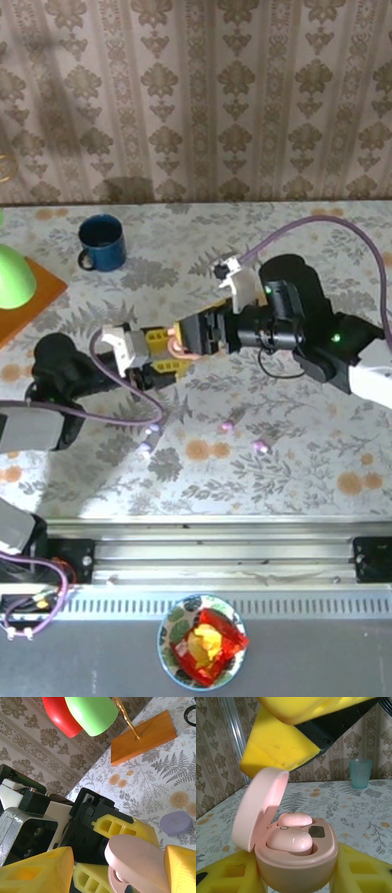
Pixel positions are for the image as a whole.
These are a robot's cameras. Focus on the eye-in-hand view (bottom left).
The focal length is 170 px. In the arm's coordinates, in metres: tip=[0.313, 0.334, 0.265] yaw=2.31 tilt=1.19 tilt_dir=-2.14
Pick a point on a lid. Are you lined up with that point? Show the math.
Lid: at (139, 861)
Going straight down, the gripper lands at: (118, 853)
Gap right in the picture ~ 0.009 m
Gap up in the picture ~ -0.004 m
Picture right, in the arm's axes = (cos(yaw), sin(yaw)) = (cos(2.31), sin(2.31)) = (-0.674, 0.739)
Picture up, in the arm's axes = (-sin(yaw), cos(yaw)) = (-0.739, -0.674)
Move = gap right * picture right + gap up * picture up = 0.009 * (-0.674, 0.739) + (-0.004) * (-0.739, -0.674) = (-0.003, 0.009) m
New position = tip + move = (0.313, 0.334) + (-0.003, 0.009) = (0.310, 0.343) m
Length of the move = sqrt((-0.003)**2 + 0.009**2) = 0.009 m
Lined up (within 0.02 m)? 0.009 < 0.02, so yes
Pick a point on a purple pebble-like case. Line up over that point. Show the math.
Purple pebble-like case: at (175, 823)
Going straight down, the gripper lands at: (118, 853)
Gap right in the picture ~ -0.010 m, ignoring height (the point only appears right of the landing spot because of the viewpoint)
Gap up in the picture ~ 0.117 m
Picture right, in the arm's axes = (cos(yaw), sin(yaw)) = (cos(2.31), sin(2.31)) = (-0.674, 0.739)
Picture up, in the arm's axes = (-sin(yaw), cos(yaw)) = (-0.739, -0.674)
Move = gap right * picture right + gap up * picture up = -0.010 * (-0.674, 0.739) + 0.117 * (-0.739, -0.674) = (-0.080, -0.086) m
New position = tip + move = (0.313, 0.334) + (-0.080, -0.086) = (0.233, 0.248) m
Length of the move = sqrt((-0.080)**2 + (-0.086)**2) = 0.117 m
Lined up before the move (within 0.02 m)? 0.117 >= 0.02, so no
